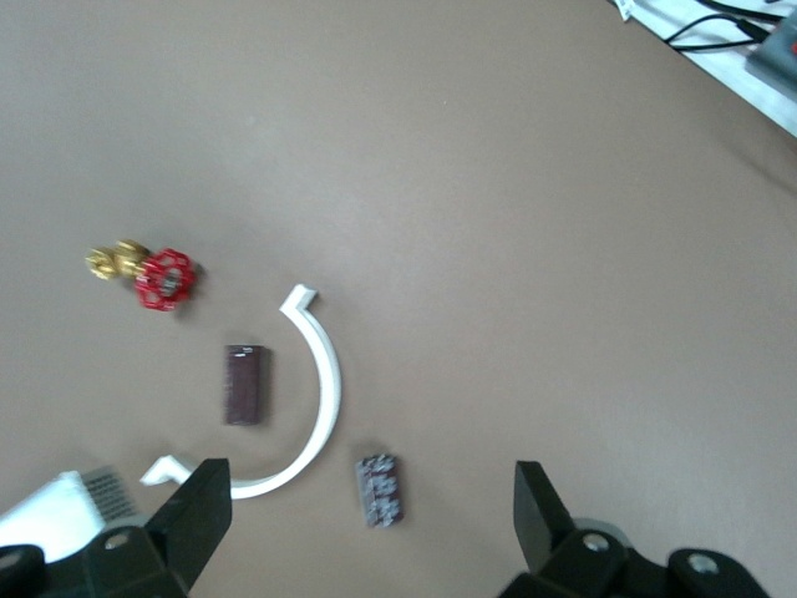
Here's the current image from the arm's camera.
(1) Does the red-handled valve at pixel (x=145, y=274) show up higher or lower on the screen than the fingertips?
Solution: The red-handled valve at pixel (x=145, y=274) is higher in the image.
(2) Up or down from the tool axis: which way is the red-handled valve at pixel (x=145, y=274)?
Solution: In gripper coordinates, pointing straight at the red-handled valve at pixel (x=145, y=274) requires the gripper to move up.
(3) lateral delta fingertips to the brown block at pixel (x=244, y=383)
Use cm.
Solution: The lateral shift required before the jaws line up with the brown block at pixel (x=244, y=383) is 11.2 centimeters left.
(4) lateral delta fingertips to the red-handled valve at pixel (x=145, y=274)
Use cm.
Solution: The lateral shift required before the jaws line up with the red-handled valve at pixel (x=145, y=274) is 18.2 centimeters left.
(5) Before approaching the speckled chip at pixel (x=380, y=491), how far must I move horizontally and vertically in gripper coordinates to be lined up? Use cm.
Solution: The in-plane displacement from the gripper axis to the speckled chip at pixel (x=380, y=491) amounts to 0.6 centimeters left and 9.1 centimeters down.
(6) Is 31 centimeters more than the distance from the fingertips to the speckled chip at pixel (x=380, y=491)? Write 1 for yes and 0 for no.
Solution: 1
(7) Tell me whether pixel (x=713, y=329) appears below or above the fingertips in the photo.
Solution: In the photo, pixel (x=713, y=329) is above the fingertips.
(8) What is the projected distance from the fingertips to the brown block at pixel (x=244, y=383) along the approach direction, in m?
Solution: Measured along the approach axis, the fingertips are short of the brown block at pixel (x=244, y=383) by 0.206 meters.
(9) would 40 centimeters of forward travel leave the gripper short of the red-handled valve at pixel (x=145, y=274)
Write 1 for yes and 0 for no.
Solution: 0
